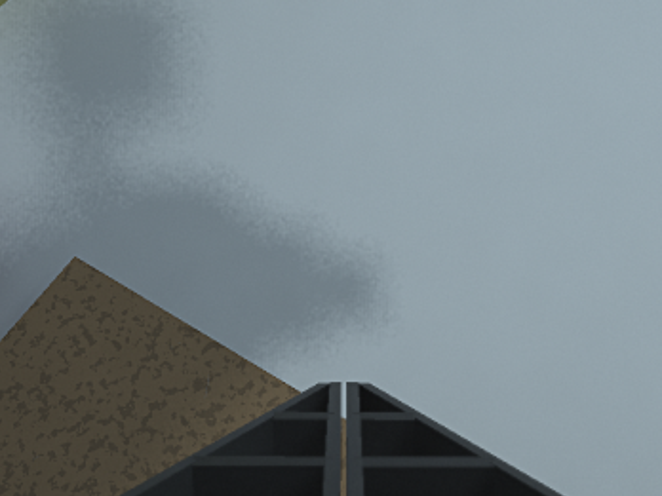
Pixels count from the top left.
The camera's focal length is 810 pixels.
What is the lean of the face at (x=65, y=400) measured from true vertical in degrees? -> about 62 deg
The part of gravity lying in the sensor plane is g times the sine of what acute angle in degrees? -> about 11 deg
